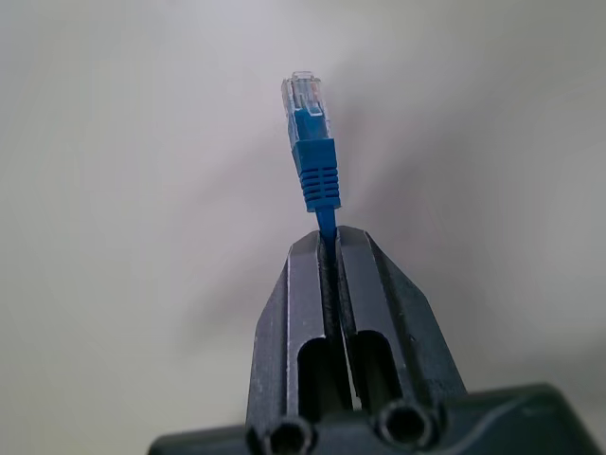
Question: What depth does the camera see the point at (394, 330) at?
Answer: Its depth is about 6 centimetres.

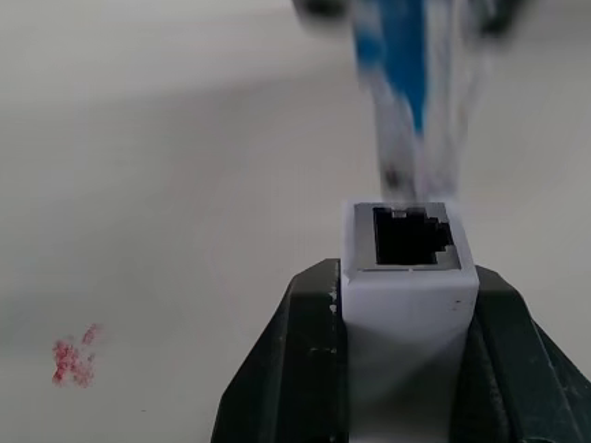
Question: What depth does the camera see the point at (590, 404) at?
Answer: Its depth is about 6 centimetres.

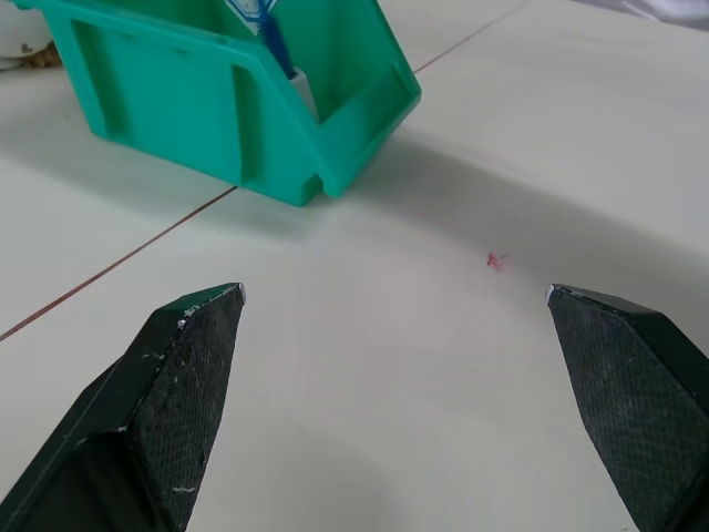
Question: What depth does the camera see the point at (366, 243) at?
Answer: Its depth is about 23 centimetres.

